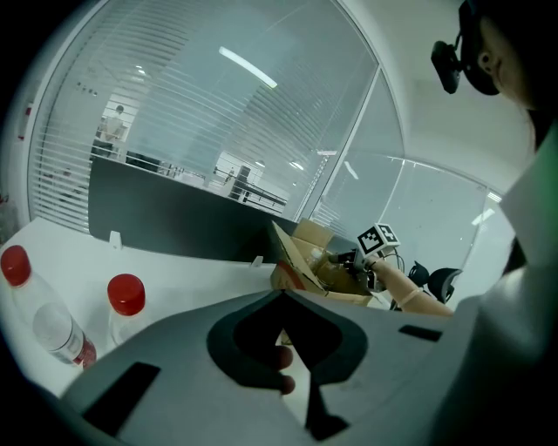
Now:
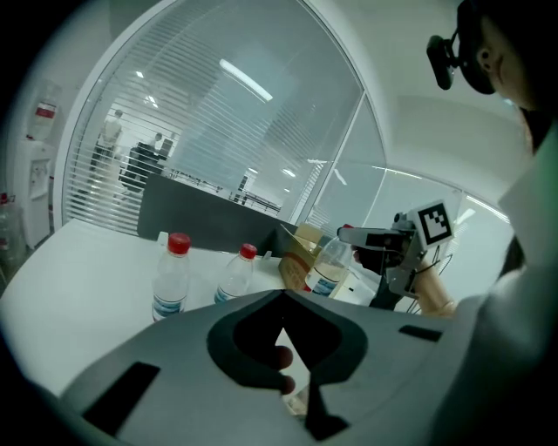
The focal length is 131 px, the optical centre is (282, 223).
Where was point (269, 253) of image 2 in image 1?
[260, 258]
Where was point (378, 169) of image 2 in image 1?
[395, 160]
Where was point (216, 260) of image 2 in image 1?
[184, 269]
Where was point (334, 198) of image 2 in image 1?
[347, 189]
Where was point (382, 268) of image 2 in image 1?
moved
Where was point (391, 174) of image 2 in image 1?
[409, 166]
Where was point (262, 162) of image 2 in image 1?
[249, 138]
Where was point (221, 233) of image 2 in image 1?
[191, 233]
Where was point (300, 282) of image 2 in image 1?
hidden
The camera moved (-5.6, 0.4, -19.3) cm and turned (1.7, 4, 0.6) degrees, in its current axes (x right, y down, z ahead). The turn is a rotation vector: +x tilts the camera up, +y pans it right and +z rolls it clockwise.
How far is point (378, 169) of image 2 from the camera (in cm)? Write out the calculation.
Same point in image 1: (395, 160)
Lens distortion: too large to triangulate
Estimated depth: about 145.1 cm
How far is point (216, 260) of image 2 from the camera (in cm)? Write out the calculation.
Same point in image 1: (184, 269)
Lens distortion: too large to triangulate
Estimated depth: about 51.9 cm
